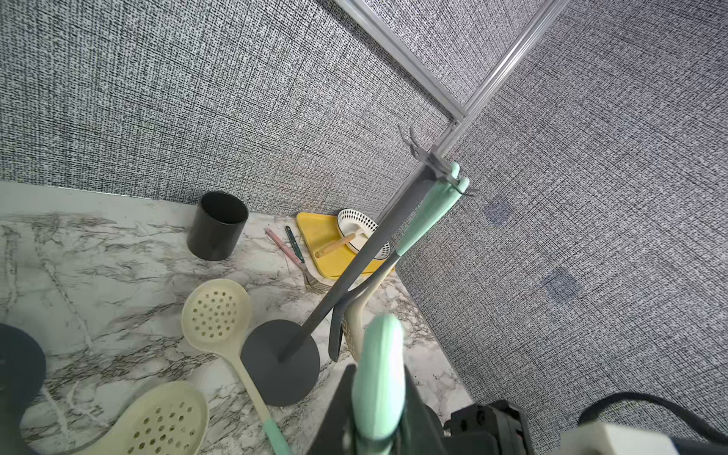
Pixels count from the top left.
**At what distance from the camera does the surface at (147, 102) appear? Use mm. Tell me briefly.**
That's 420 millimetres.

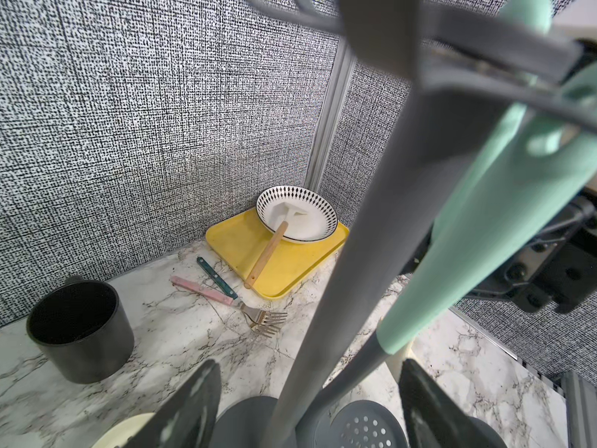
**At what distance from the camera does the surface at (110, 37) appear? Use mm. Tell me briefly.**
That's 298 millimetres.

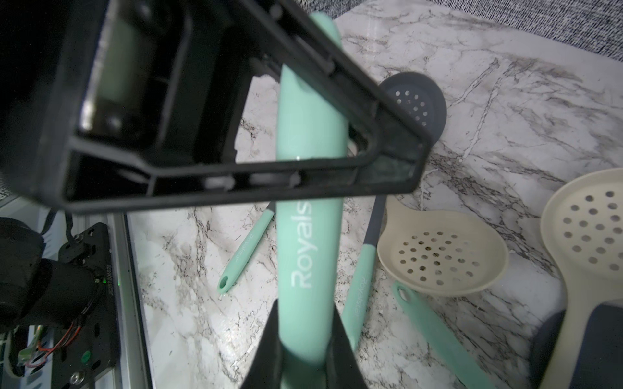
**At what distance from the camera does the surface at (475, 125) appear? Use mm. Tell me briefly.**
That's 304 millimetres.

